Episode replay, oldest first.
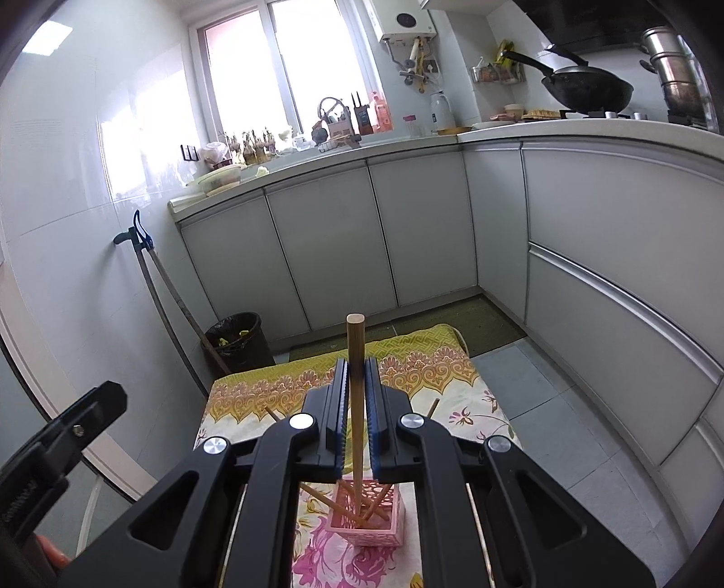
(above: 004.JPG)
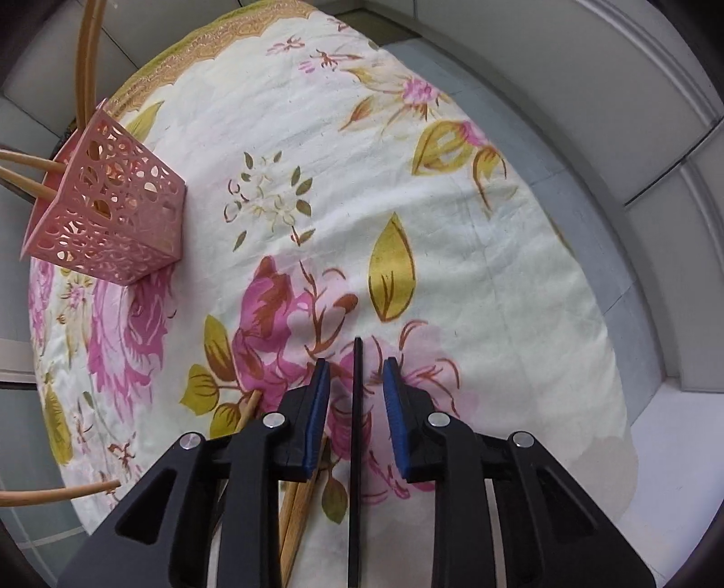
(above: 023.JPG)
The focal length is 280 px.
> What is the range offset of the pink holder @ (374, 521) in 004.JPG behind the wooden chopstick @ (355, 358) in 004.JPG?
5.5 inches
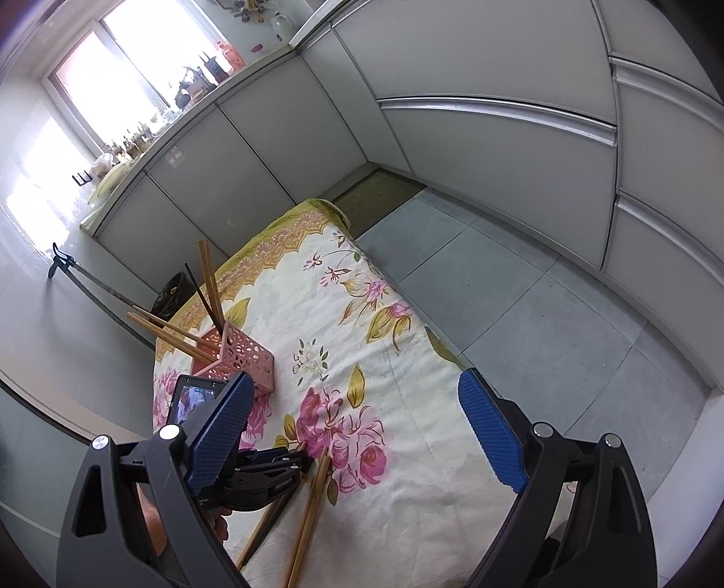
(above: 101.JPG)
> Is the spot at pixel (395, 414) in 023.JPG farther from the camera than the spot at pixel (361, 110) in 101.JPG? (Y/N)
N
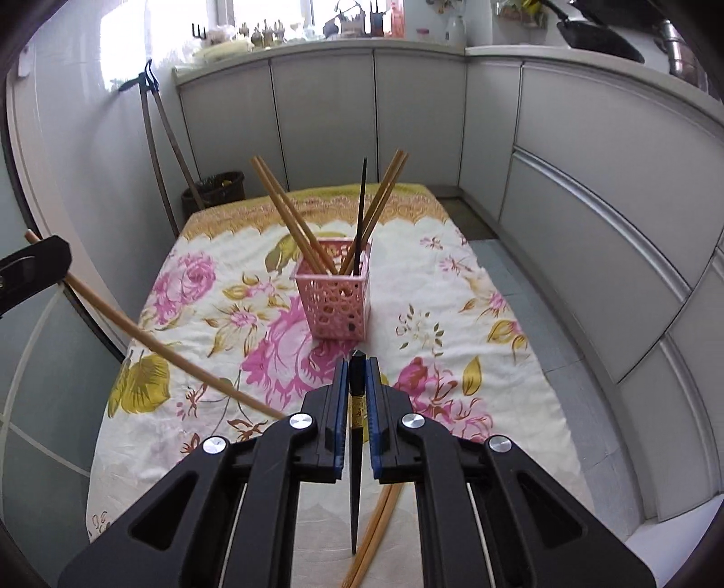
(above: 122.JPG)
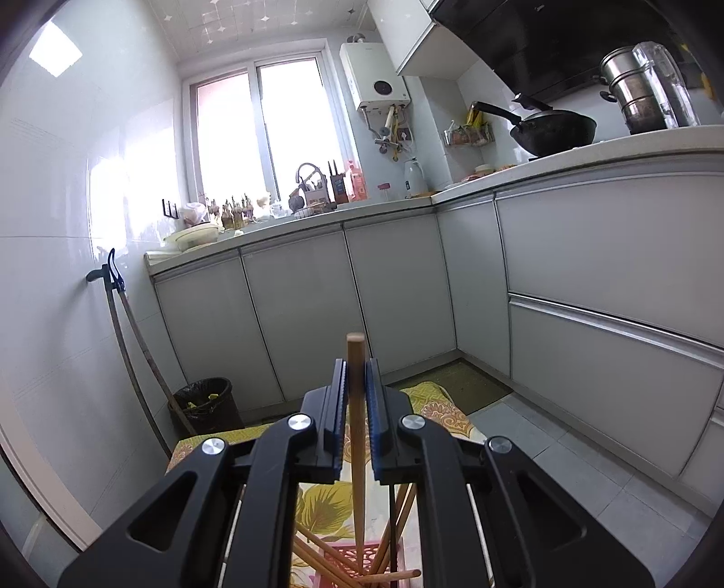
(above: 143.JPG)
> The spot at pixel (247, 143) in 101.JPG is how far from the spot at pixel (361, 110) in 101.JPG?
19.0 inches
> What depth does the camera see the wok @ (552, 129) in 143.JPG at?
22.4 inches
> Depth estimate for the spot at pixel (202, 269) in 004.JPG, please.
41.4 inches
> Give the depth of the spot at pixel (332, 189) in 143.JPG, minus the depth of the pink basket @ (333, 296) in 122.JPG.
49.1 inches
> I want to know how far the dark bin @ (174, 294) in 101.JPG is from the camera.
35.7 inches
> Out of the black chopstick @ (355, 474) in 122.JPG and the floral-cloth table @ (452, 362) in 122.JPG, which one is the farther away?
the floral-cloth table
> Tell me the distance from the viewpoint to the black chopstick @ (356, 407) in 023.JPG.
5.0 inches
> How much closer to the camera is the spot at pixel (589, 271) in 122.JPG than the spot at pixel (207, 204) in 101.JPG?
19.5 inches
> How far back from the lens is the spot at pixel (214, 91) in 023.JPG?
7.5 inches
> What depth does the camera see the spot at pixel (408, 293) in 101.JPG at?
30.3 inches
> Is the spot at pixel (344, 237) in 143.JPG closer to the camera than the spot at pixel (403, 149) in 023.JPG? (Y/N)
N
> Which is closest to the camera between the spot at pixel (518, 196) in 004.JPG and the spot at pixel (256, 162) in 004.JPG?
the spot at pixel (518, 196) in 004.JPG
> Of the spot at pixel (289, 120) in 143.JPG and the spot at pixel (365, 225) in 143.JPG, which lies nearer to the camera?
the spot at pixel (365, 225) in 143.JPG
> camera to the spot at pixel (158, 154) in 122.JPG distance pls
27.0 inches
